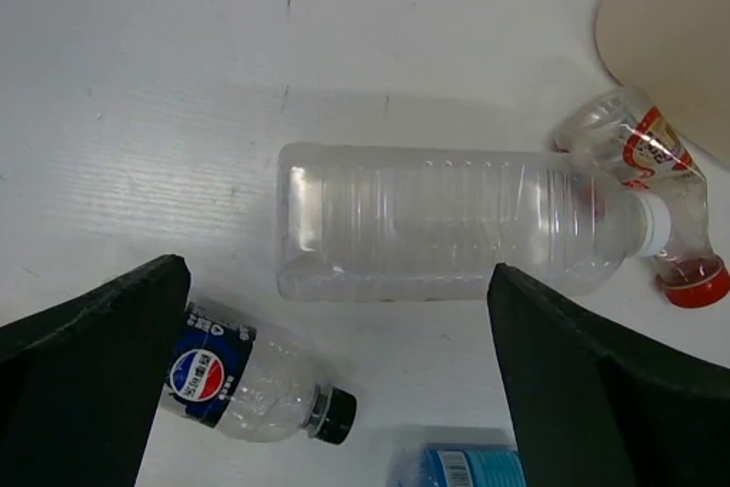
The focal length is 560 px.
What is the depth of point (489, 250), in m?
0.29
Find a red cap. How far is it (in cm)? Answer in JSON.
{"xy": [703, 294], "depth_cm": 35.4}
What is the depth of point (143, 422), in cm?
12.3
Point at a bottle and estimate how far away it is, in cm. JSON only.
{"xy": [379, 223], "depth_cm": 27.8}
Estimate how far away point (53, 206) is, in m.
0.32
